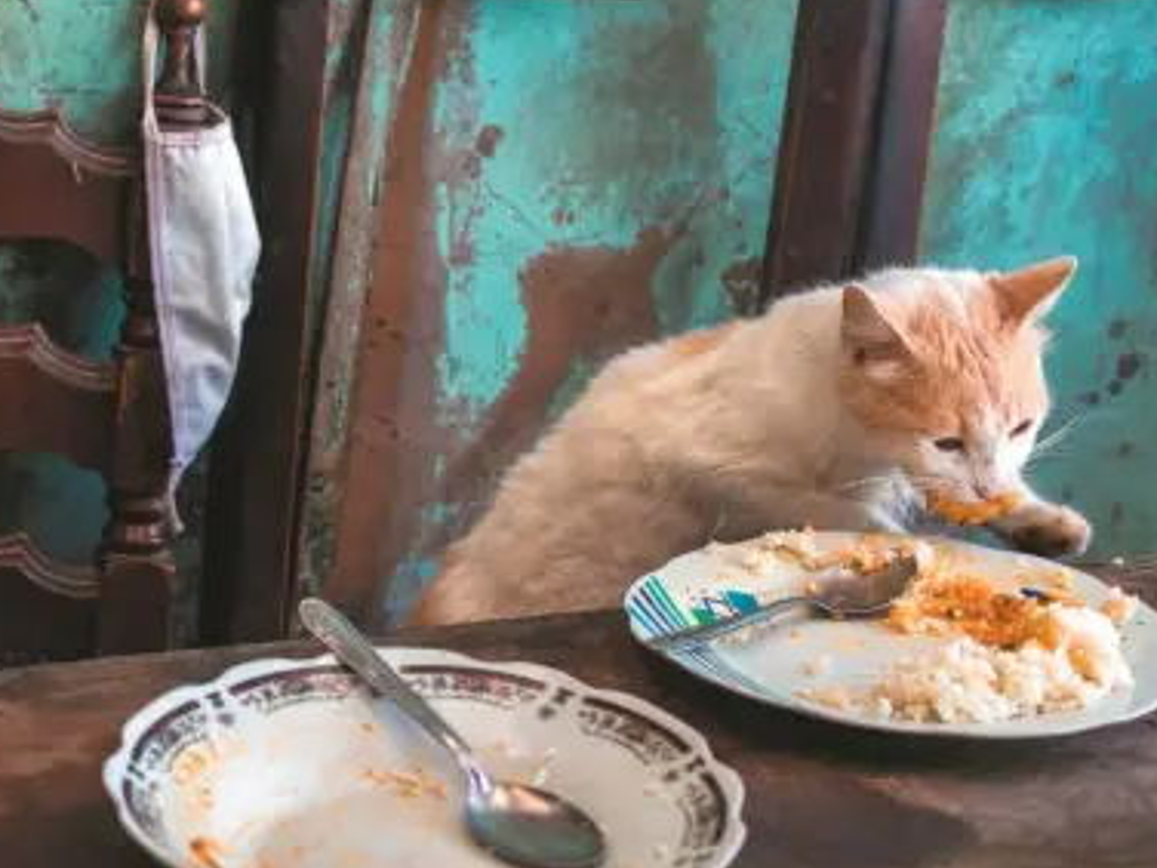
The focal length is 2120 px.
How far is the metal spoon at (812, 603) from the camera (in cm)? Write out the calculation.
Edges: (651, 646), (918, 574)
Real size across the view ≈ 16.5 cm
Size in pixels = √((918 − 651)² + (646 − 574)²) = 277 px
Depth = focal length × real size / size in pixels = 2120 × 16.5 / 277 = 126.3 cm
